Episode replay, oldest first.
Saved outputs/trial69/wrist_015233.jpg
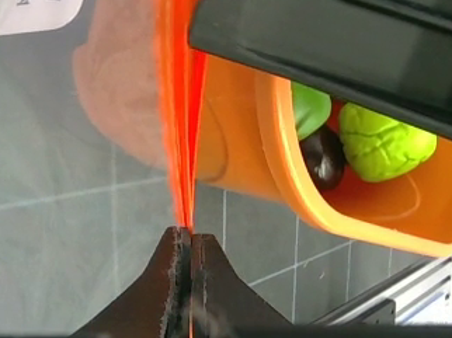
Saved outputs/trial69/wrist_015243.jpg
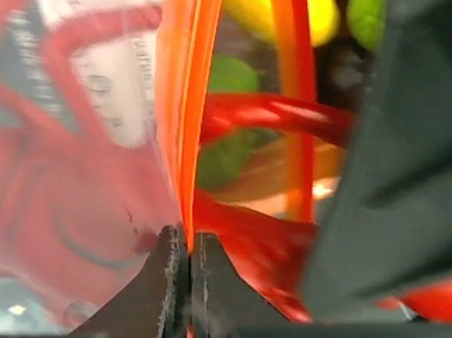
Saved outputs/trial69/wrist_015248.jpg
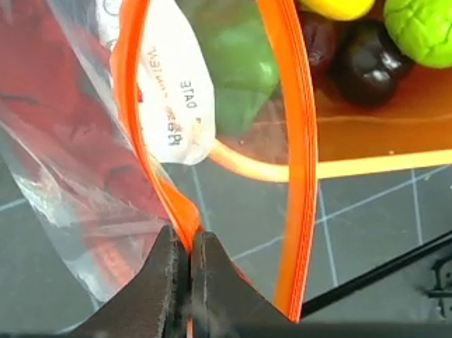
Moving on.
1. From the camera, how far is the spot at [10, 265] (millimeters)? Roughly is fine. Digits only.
387
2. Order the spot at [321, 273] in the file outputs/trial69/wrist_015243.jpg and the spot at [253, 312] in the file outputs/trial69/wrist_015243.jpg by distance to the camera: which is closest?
spot at [253, 312] in the file outputs/trial69/wrist_015243.jpg
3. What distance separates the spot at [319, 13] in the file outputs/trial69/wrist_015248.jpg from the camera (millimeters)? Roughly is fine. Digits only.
381
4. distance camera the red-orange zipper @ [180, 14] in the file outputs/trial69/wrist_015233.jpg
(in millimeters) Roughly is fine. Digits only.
138
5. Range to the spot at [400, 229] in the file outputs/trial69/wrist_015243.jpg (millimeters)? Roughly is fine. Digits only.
140
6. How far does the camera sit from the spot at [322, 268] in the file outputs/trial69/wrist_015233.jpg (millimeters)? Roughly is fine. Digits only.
574
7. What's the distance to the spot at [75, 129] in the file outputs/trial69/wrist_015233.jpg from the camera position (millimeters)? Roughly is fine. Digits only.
331
